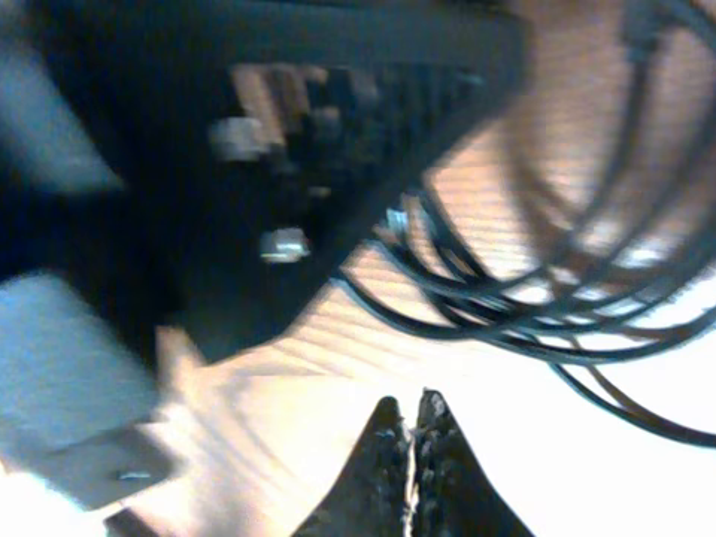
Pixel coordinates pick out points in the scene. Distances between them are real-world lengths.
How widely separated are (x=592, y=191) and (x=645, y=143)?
0.019 metres

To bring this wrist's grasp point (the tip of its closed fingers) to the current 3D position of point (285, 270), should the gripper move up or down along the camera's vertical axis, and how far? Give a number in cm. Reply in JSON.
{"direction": "up", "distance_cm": 3.4}

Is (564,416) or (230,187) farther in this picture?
(564,416)

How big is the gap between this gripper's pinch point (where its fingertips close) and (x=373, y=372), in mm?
122

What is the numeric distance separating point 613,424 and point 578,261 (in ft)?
0.169

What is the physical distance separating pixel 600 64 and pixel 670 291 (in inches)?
2.62

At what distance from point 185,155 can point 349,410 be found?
18.6cm

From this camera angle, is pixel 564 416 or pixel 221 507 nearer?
pixel 564 416

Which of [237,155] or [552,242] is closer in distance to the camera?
[237,155]

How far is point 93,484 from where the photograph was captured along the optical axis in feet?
0.225

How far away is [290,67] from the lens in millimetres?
72

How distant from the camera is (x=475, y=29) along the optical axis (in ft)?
0.280

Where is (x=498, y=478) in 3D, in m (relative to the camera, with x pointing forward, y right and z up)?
(0.177, 0.053, -0.078)

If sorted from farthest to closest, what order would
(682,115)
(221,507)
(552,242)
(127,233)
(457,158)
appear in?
1. (221,507)
2. (457,158)
3. (552,242)
4. (682,115)
5. (127,233)

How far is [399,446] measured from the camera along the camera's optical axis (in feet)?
0.238

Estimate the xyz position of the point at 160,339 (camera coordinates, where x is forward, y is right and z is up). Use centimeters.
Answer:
(7.1, -2.8, -1.0)

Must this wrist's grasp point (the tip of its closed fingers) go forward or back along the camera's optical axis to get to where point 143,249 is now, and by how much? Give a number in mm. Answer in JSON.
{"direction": "back", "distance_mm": 24}

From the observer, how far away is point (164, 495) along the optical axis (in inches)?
16.57

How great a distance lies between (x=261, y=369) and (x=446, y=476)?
231mm

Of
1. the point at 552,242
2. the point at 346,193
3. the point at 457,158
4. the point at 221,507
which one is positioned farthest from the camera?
the point at 221,507

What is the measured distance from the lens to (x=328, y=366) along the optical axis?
0.238 metres

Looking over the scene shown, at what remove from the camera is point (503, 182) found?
157mm

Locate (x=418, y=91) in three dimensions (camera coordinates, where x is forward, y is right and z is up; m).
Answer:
(0.088, 0.011, 0.032)

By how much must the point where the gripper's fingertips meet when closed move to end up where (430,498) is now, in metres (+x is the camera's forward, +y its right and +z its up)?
(-0.035, 0.001, 0.006)

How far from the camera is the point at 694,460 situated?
0.421ft

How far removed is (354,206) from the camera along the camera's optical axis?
0.307 feet

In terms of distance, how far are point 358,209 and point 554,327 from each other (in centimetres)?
8.9
